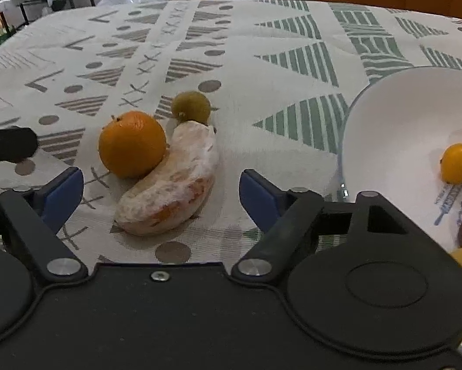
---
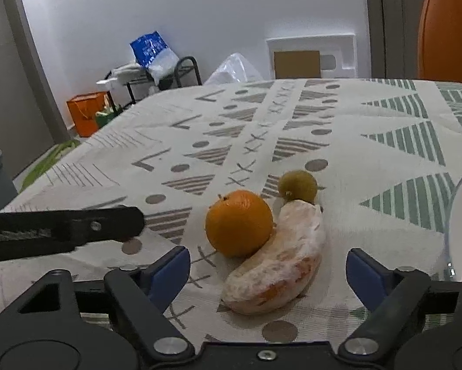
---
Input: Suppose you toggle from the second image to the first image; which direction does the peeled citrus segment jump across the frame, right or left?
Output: left
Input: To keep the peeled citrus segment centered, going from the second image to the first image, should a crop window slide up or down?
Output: up
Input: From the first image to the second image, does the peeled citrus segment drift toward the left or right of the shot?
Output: right
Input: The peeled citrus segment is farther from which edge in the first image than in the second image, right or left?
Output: right
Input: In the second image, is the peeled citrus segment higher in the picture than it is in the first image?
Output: no
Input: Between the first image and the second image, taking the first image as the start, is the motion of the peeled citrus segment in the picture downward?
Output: yes
